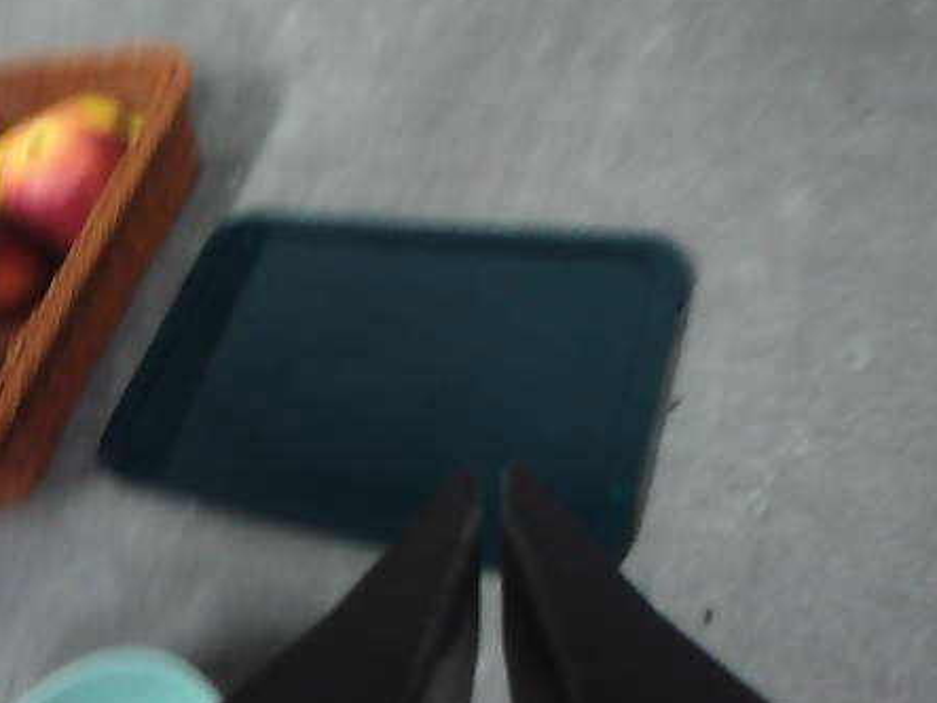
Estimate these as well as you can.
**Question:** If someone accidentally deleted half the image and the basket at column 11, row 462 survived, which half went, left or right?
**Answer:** Right.

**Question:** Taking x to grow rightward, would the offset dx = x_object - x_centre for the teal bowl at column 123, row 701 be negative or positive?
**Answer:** Negative.

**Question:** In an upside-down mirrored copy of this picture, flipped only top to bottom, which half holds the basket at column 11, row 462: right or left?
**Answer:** Left.

